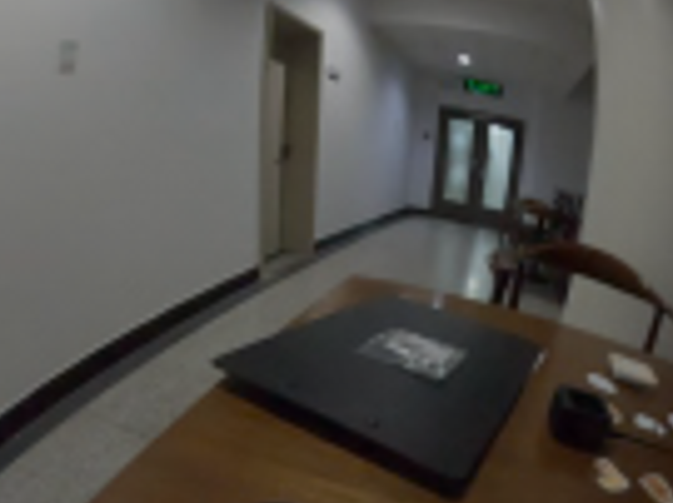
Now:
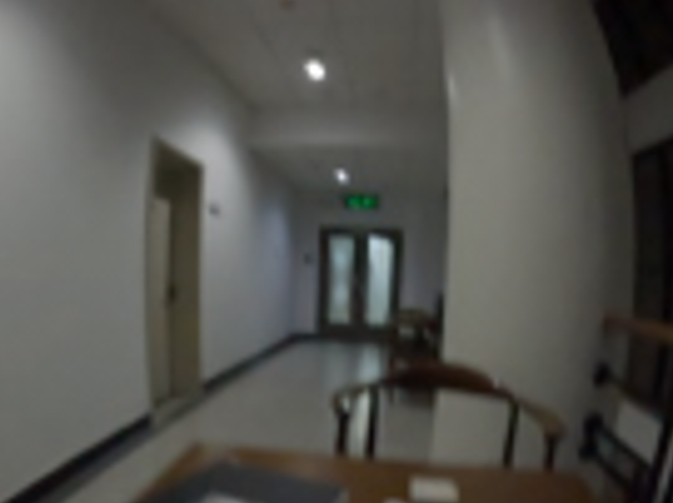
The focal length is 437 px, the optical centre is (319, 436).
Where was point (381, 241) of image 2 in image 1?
[501, 129]
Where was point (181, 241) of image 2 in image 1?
[298, 102]
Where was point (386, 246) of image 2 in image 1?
[506, 135]
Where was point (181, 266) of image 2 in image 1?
[297, 126]
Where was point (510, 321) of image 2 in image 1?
[658, 225]
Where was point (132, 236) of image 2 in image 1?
[247, 92]
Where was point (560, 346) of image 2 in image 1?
out of view
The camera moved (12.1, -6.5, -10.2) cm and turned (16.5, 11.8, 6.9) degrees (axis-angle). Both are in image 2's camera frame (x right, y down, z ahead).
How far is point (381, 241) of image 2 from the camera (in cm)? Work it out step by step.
Match in image 1: (501, 129)
Lens distortion: too large to triangulate
Depth ≈ 675.1 cm
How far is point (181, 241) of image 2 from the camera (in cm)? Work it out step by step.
Match in image 1: (298, 102)
Lens distortion: too large to triangulate
Depth ≈ 342.0 cm
